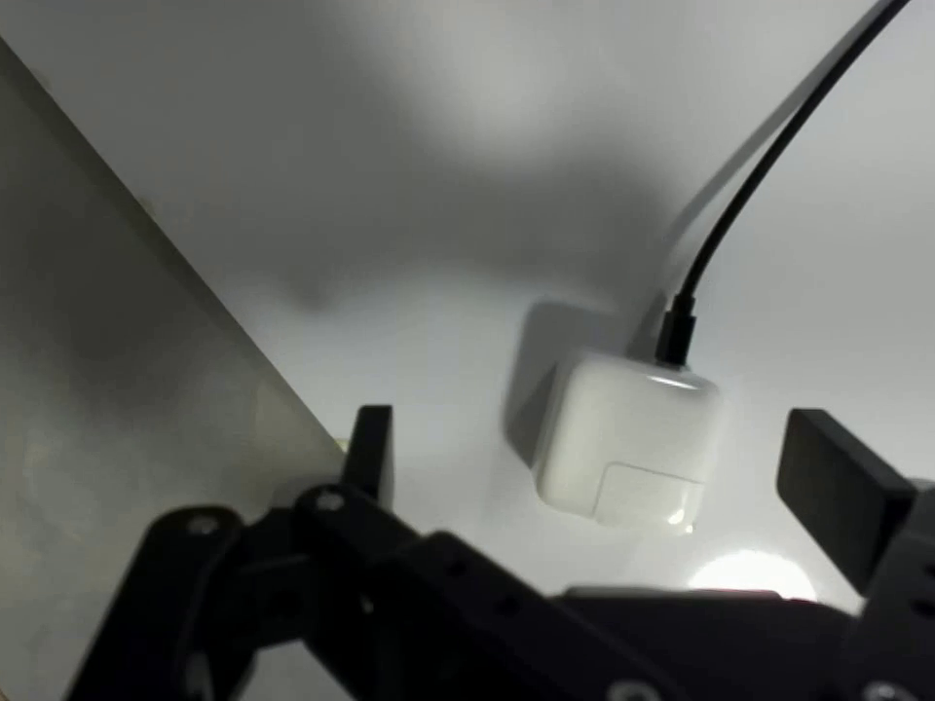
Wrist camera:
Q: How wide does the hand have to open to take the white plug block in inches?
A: 1.9
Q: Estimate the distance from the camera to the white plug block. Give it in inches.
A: 7.7
